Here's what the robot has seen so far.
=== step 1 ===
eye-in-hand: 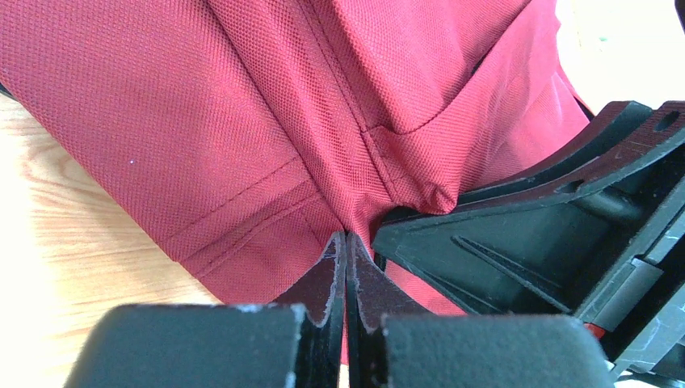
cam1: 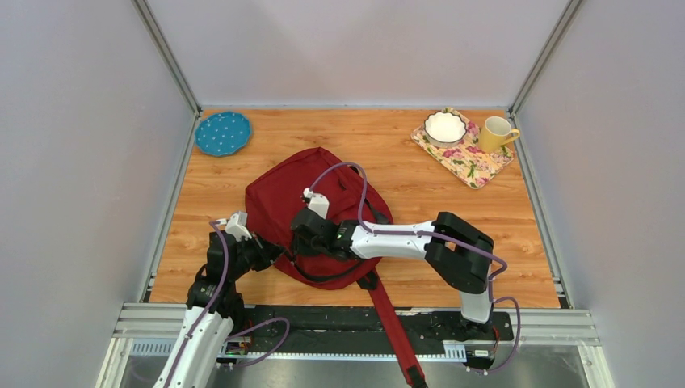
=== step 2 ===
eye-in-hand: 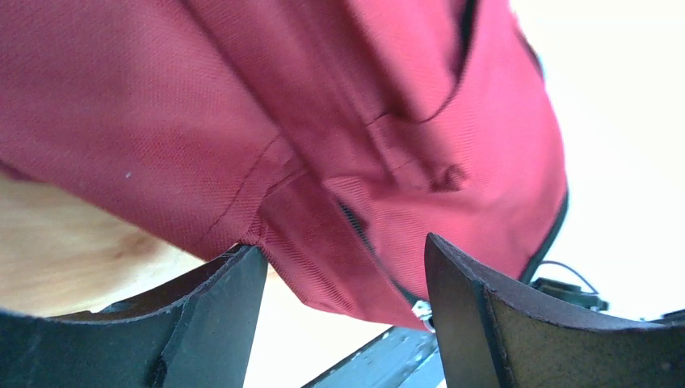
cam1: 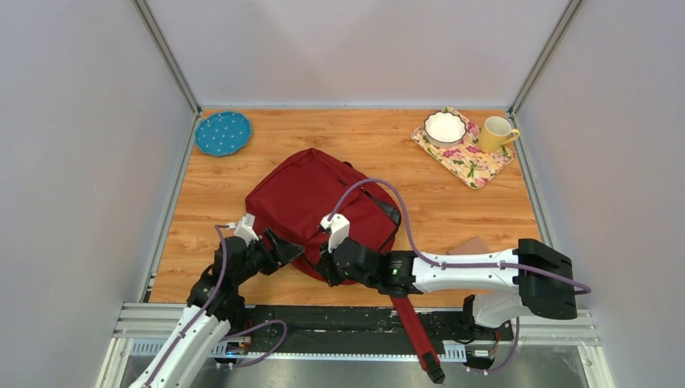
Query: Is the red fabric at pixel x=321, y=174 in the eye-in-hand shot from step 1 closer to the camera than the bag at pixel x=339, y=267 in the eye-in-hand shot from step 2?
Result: Yep
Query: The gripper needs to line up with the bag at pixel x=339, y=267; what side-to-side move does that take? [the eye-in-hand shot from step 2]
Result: Left 0.3cm
